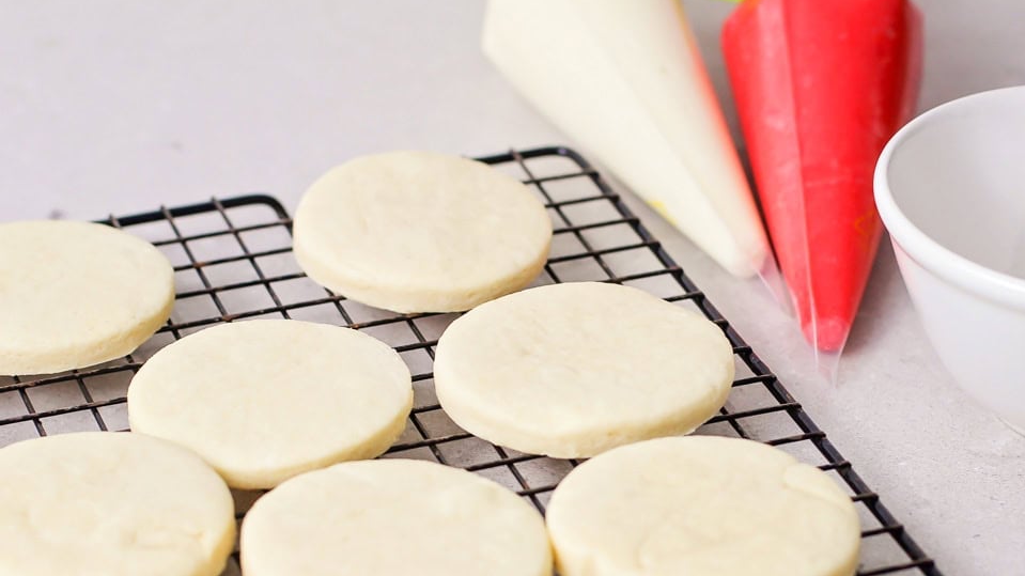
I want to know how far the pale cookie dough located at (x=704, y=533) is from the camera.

Somewhere near 50.0 cm.

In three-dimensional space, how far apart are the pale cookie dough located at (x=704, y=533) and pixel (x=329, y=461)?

9.5 cm or so.

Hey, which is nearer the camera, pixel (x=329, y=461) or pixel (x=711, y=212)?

Pixel (x=329, y=461), by the look of it.

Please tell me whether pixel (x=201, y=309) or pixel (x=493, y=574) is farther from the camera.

It's pixel (x=201, y=309).

